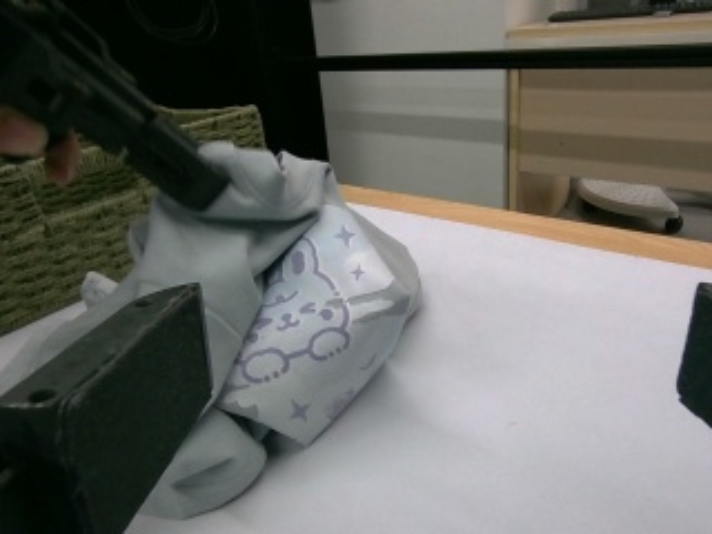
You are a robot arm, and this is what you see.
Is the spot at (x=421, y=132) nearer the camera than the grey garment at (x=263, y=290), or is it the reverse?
The grey garment at (x=263, y=290)
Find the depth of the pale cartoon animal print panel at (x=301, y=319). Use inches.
Approximately 9.3 in
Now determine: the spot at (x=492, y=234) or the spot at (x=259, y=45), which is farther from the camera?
The spot at (x=259, y=45)
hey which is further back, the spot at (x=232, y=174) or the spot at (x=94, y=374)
The spot at (x=232, y=174)
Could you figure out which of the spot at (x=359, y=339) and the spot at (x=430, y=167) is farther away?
The spot at (x=430, y=167)
